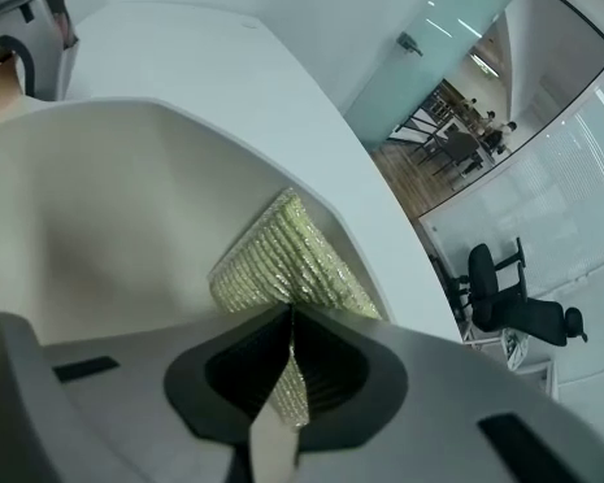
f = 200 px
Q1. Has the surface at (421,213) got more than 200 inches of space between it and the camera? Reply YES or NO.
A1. NO

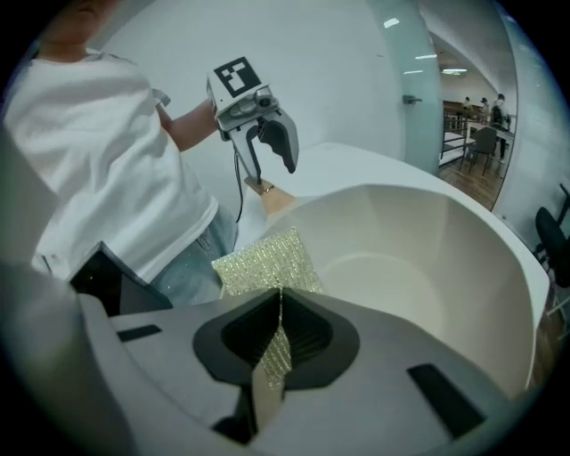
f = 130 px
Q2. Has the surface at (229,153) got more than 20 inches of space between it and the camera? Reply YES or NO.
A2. YES

